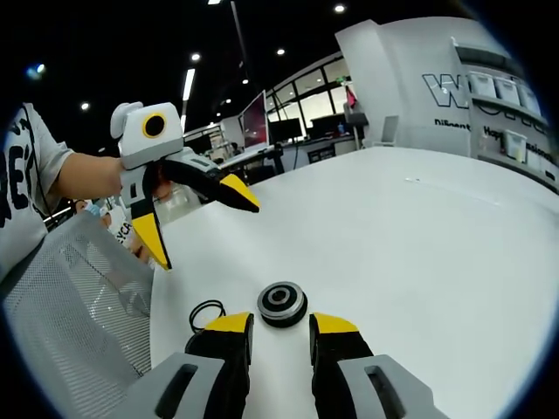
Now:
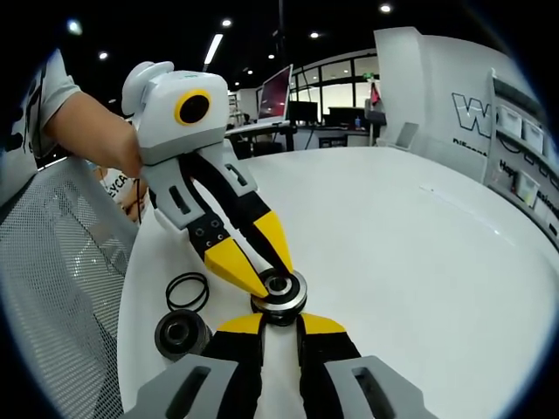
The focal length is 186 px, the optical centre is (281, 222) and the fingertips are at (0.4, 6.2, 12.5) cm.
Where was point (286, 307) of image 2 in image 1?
[289, 312]
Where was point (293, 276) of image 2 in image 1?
[290, 286]
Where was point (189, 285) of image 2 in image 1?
[208, 311]
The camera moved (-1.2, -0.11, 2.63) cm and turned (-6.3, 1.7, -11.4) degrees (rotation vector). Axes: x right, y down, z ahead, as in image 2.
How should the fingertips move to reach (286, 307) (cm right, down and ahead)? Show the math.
Match in image 1: (289, 312)
Lens distortion: too large to triangulate
Depth by eye ≈ 11.5 cm
Right of the camera ≈ 0.3 cm
Down from the camera ≈ 5.7 cm
From the fingertips = (right, down, depth) − fingertips = (0.3, 5.7, 11.5) − (0.4, 6.2, 12.5) = (-0.1, -0.5, -1.0) cm
Would closing now pinch that exact spot? yes
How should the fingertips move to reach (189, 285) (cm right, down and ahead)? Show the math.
Match in image 1: (208, 311)
Lens distortion: too large to triangulate
Depth by eye ≈ 15.2 cm
Right of the camera ≈ -8.6 cm
Down from the camera ≈ 5.9 cm
From the fingertips = (right, down, depth) − fingertips = (-8.6, 5.9, 15.2) − (0.4, 6.2, 12.5) = (-9.0, -0.3, 2.7) cm
Would closing now pinch that exact spot? no
